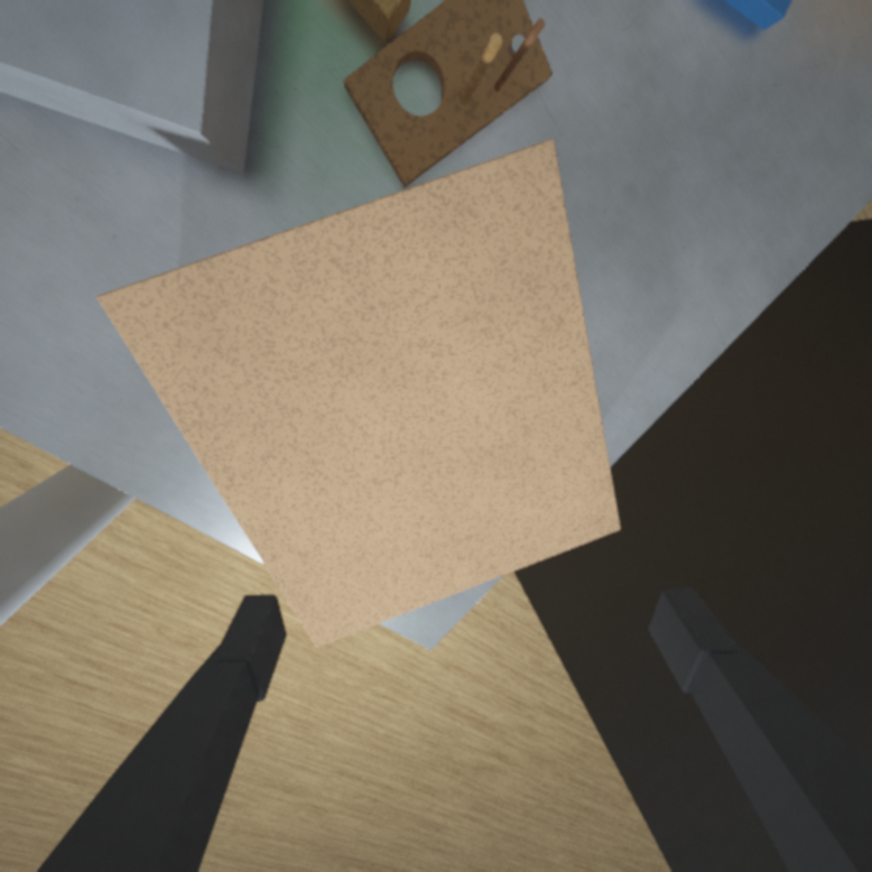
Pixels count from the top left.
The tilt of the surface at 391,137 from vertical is 89°.
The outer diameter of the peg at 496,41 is 6 mm.
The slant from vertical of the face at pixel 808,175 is 90°.
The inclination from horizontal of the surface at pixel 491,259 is 0°.
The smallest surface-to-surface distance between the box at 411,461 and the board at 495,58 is 14 mm.
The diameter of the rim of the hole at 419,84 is 31 mm.
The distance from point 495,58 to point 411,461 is 247 mm.
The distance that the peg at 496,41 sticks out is 64 mm.
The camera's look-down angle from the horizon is 67°.
